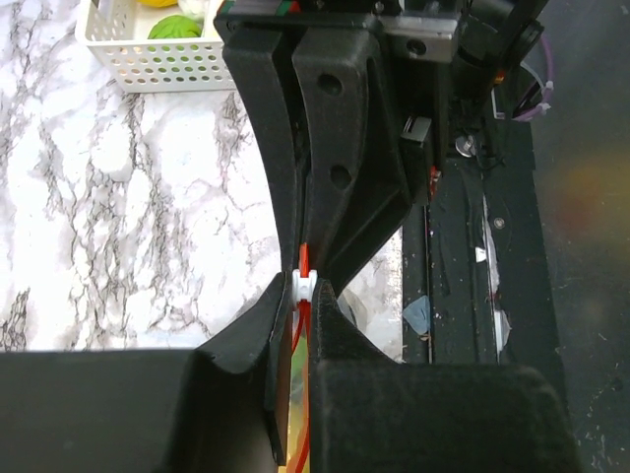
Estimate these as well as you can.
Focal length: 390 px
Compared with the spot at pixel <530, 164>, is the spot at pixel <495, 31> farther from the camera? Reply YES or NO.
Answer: NO
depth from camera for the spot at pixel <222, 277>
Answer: Roughly 391 mm.
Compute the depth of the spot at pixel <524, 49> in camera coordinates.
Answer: 364 mm from the camera.
